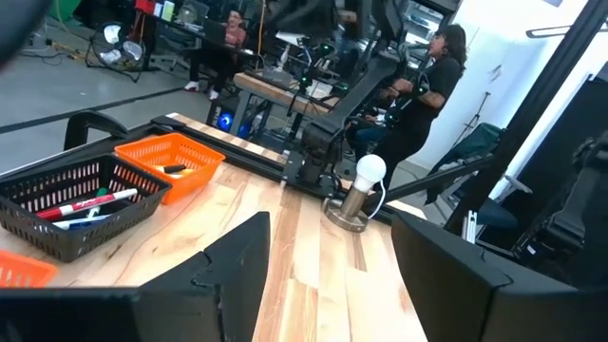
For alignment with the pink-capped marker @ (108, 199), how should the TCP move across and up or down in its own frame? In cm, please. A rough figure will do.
27 centimetres to the left, 11 centimetres down
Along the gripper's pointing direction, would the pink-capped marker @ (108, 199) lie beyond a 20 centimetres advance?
Yes
